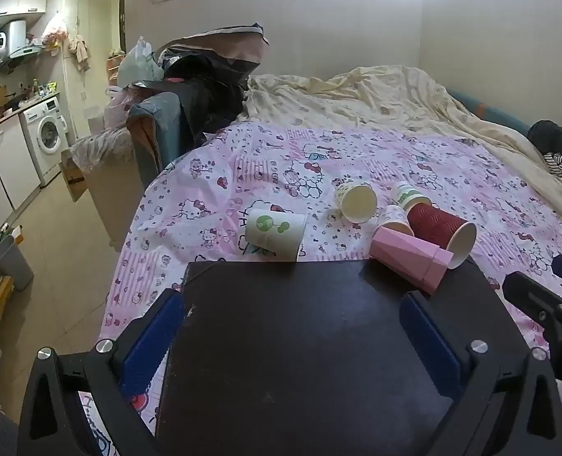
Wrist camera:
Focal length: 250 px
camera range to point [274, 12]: 46.1 in.
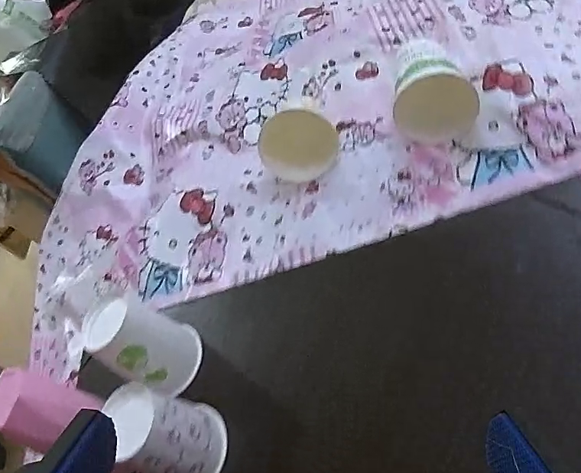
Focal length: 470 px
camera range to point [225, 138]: 21.8 in.
